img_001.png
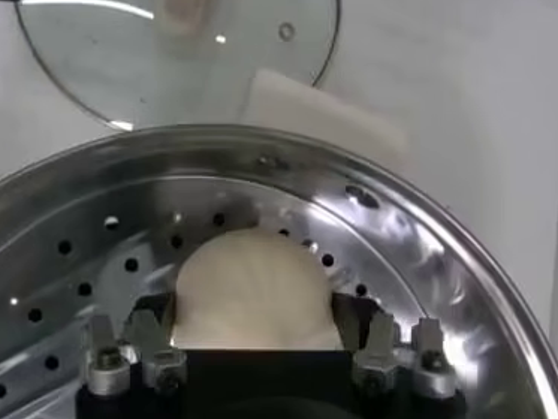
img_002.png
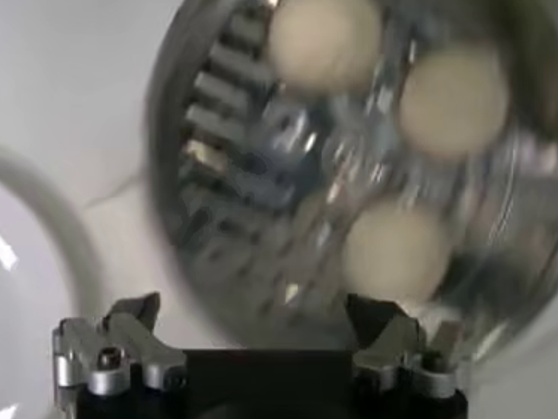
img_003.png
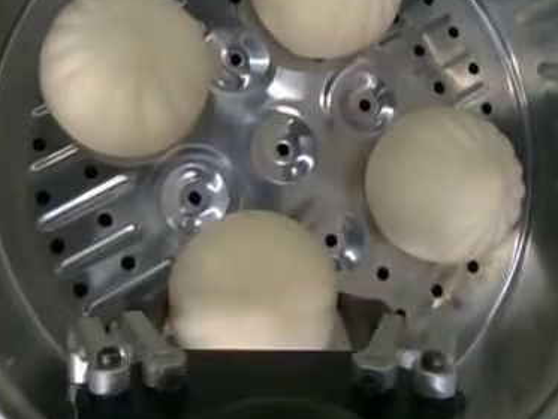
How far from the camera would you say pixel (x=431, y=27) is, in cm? 26.4 centimeters
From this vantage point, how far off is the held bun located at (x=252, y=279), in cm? 22.7 centimeters
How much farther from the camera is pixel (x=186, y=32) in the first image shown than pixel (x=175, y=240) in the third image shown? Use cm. 16.7 centimeters
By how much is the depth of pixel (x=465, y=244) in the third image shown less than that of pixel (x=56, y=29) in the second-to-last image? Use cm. 20.5 centimeters
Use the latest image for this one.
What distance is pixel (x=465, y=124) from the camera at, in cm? 22.5 centimeters
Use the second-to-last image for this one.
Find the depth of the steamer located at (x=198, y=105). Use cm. 33.4 centimeters
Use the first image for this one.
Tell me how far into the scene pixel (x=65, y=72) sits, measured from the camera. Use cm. 37.1 centimeters
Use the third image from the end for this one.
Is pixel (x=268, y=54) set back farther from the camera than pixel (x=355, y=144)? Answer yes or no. yes
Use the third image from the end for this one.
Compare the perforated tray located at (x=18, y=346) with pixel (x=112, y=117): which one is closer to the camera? the perforated tray located at (x=18, y=346)
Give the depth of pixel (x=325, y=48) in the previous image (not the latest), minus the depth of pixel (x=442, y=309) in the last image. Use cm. 5.0 centimeters
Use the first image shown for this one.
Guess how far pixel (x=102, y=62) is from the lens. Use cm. 38.0 centimeters
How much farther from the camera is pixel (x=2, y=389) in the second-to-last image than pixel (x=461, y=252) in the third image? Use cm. 21.9 centimeters
